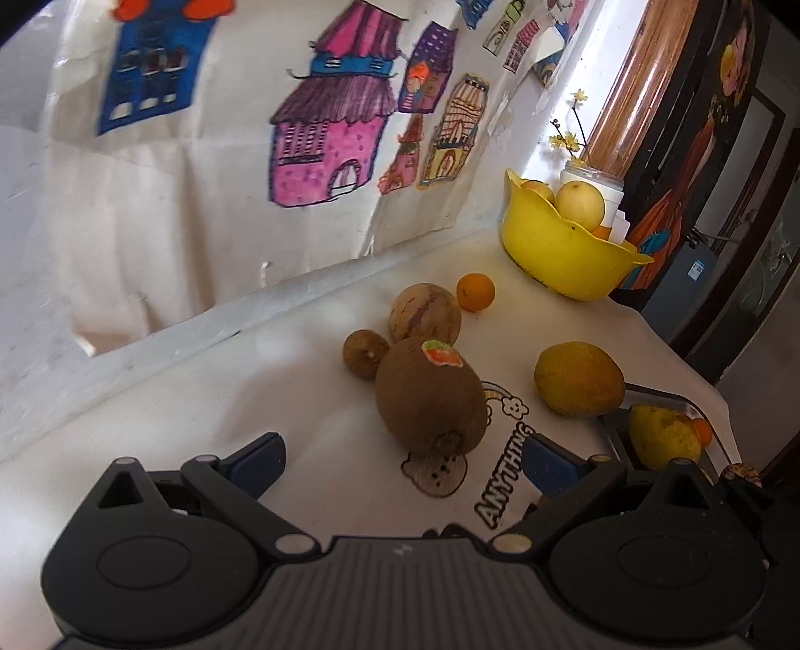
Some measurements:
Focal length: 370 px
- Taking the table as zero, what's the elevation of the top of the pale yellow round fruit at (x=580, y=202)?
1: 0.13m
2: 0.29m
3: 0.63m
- 1: 0.13m
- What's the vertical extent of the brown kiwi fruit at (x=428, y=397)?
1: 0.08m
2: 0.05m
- 2: 0.05m
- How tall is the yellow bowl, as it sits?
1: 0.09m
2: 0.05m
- 1: 0.09m
